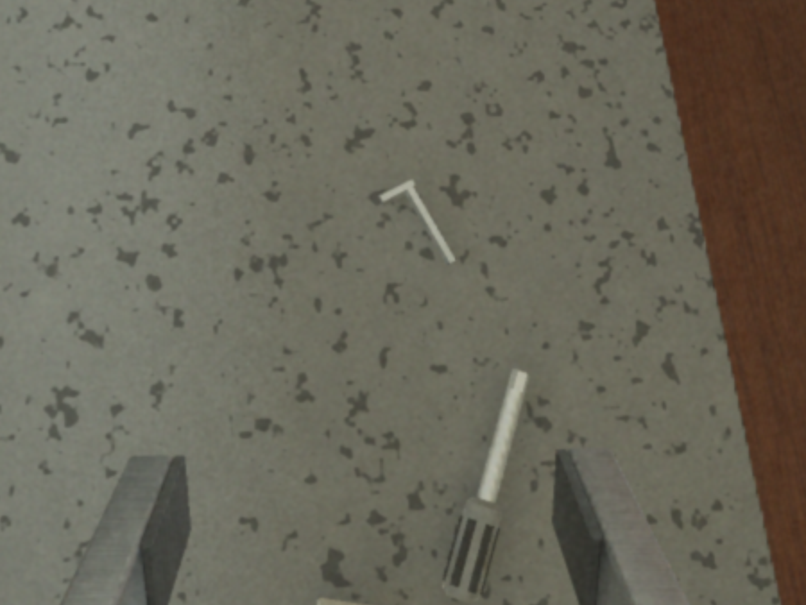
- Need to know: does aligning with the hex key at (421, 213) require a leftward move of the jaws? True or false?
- False
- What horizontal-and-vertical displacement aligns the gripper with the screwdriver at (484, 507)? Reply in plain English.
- 2.1 inches right and 5.6 inches down.
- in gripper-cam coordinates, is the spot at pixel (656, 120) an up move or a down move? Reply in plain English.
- It's up.
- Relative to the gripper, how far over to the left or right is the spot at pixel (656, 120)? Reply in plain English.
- For the spot at pixel (656, 120): 6.5 inches right.
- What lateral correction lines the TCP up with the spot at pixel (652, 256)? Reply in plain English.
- My estimate is 6.1 inches right.
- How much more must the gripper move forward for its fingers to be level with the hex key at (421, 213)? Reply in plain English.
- I'd say 10.8 inches.
